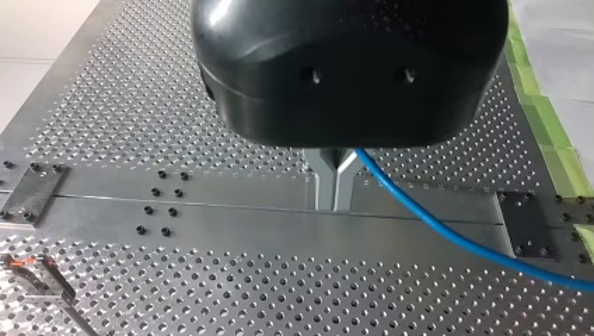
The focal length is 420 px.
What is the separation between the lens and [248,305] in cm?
46.1

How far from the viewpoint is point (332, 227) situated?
528 millimetres

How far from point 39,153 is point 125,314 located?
11.59 inches

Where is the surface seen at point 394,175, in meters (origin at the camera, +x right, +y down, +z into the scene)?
(0.128, -0.008, 0.586)

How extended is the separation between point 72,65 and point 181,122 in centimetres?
25.3

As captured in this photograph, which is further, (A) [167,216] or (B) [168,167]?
(B) [168,167]

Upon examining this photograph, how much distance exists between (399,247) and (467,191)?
13.5cm

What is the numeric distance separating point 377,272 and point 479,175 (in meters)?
0.218

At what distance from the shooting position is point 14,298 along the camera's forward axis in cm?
46.0

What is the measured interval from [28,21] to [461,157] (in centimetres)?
183.3

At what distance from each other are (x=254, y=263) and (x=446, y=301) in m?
0.218

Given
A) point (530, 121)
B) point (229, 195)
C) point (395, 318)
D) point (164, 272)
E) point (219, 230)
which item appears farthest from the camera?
point (530, 121)

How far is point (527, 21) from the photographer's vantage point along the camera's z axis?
2.823 ft

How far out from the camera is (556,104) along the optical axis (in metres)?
0.693

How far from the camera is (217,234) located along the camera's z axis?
20.42 inches

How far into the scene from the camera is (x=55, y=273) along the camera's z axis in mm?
327

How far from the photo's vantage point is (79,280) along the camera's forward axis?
1.560ft

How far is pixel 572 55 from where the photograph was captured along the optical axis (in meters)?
0.787

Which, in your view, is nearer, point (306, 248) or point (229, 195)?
point (306, 248)

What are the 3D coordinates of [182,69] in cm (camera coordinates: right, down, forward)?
(-20.5, -19.3, 73.4)

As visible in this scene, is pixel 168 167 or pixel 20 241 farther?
pixel 168 167

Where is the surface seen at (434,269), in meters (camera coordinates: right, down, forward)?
(0.154, 0.102, 0.493)

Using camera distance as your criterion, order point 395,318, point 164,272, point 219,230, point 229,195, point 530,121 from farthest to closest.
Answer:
point 530,121 > point 229,195 > point 219,230 > point 164,272 > point 395,318
